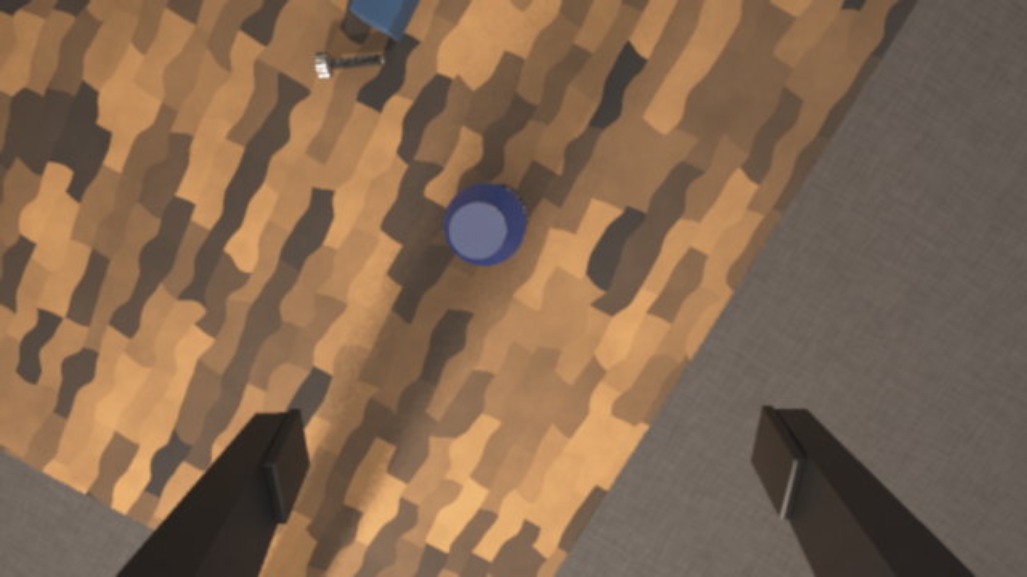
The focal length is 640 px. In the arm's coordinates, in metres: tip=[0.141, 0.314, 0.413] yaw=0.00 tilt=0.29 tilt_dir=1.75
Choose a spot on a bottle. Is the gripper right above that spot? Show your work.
Bottle: at (485, 223)
Going straight down, the gripper lands at: (536, 256)
Error right in the picture ≈ -0.027 m
Error up in the picture ≈ 0.036 m
Picture right, in the arm's axes = (cos(yaw), sin(yaw)) = (cos(0.00), sin(0.00)) = (1.000, 0.000)
Picture up, in the arm's axes = (-sin(yaw), cos(yaw)) = (0.000, 1.000)
Move = error right × picture right + error up × picture up = -0.027 × (1.000, 0.000) + 0.036 × (0.000, 1.000) = (-0.027, 0.036) m
Target = tip + move = (0.141, 0.314) + (-0.027, 0.036) = (0.114, 0.350) m
Distance to move = √((-0.027)² + 0.036²) = 0.045 m
Lined up (within 0.02 m)? 0.045 ≥ 0.02, so no
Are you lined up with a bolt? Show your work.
Bolt: at (344, 63)
Going straight down, the gripper lands at: (536, 256)
Error right in the picture ≈ -0.141 m
Error up in the picture ≈ 0.143 m
Picture right, in the arm's axes = (cos(yaw), sin(yaw)) = (cos(0.00), sin(0.00)) = (1.000, 0.000)
Picture up, in the arm's axes = (-sin(yaw), cos(yaw)) = (0.000, 1.000)
Move = error right × picture right + error up × picture up = -0.141 × (1.000, 0.000) + 0.143 × (0.000, 1.000) = (-0.141, 0.143) m
Target = tip + move = (0.141, 0.314) + (-0.141, 0.143) = (0.000, 0.457) m
Distance to move = √((-0.141)² + 0.143²) = 0.201 m
Lined up (within 0.02 m)? 0.201 ≥ 0.02, so no
